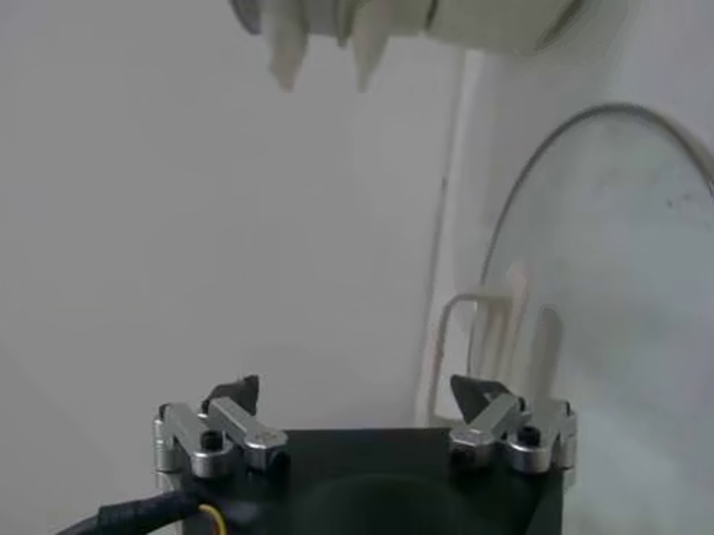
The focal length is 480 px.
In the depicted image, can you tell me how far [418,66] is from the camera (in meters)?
0.64

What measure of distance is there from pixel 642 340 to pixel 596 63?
0.544 feet

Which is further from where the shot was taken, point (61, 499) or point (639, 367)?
point (61, 499)

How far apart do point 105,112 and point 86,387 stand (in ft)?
1.30

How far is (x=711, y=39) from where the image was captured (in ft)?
0.64

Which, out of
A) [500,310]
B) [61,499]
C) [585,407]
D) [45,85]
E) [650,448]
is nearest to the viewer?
[650,448]

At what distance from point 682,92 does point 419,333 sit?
1.605 feet

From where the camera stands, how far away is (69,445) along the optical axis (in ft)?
2.25

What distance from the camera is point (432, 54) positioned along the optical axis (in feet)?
2.08

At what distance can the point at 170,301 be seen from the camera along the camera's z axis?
0.66 m

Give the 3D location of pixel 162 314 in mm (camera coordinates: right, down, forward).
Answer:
(-279, 68, 666)

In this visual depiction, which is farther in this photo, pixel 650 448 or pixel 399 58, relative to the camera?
pixel 399 58

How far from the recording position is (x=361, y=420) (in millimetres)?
677

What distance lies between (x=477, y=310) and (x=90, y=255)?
0.54 meters

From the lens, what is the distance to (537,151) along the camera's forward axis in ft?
1.13

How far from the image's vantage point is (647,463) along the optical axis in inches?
7.71

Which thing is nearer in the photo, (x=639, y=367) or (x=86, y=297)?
(x=639, y=367)

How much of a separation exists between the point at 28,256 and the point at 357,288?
1.558ft

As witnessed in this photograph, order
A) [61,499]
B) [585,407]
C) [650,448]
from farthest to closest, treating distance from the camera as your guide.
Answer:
[61,499], [585,407], [650,448]

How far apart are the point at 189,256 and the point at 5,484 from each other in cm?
46.5

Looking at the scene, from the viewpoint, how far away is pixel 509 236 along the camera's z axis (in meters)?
0.36

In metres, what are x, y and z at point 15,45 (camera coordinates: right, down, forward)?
(-0.468, -0.304, 0.625)

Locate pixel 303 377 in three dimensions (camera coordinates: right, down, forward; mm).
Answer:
(-77, 155, 673)
